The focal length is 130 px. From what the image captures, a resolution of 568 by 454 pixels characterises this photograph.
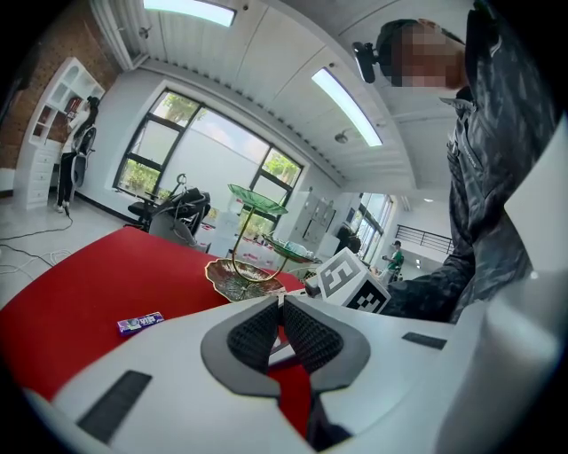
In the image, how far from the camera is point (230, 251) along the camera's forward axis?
2.303m

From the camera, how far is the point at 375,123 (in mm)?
1411

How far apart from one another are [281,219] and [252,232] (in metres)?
0.751

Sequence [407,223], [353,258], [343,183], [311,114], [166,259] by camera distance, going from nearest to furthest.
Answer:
[353,258]
[166,259]
[311,114]
[343,183]
[407,223]

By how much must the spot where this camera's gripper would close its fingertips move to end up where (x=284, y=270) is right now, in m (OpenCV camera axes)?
(0.025, 0.827, 2.671)

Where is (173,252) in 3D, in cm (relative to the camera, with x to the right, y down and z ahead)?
(-37.5, 8.1, 38.3)

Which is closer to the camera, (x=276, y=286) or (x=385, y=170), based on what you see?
(x=276, y=286)

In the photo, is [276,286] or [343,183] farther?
[343,183]

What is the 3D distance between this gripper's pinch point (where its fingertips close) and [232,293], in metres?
0.283

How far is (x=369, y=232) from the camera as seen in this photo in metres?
4.629

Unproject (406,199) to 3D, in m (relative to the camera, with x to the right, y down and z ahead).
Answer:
(5.021, -1.181, 4.280)

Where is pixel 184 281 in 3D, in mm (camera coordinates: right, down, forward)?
(-257, 138, 291)

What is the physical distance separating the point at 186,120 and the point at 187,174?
1.101m

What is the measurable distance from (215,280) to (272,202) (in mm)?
250

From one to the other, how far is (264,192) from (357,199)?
299.5 cm

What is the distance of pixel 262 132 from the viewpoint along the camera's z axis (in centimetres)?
240.7

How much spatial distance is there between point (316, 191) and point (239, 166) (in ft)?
6.131

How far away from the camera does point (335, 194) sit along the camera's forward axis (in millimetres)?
3483

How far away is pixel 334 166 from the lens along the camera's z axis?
3103mm

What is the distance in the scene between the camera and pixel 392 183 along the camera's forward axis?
2266 mm

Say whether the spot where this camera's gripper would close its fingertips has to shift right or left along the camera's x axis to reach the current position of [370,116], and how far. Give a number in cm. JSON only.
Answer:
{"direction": "right", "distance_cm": 122.0}

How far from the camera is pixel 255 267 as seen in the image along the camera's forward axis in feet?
1.622

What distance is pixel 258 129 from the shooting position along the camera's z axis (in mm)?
2347

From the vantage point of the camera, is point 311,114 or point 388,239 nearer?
point 311,114

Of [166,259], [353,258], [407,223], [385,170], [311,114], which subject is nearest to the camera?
[353,258]

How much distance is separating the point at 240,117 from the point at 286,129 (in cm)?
94.9

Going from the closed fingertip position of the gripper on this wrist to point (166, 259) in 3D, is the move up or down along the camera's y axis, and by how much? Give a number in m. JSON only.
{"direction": "down", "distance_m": 0.040}
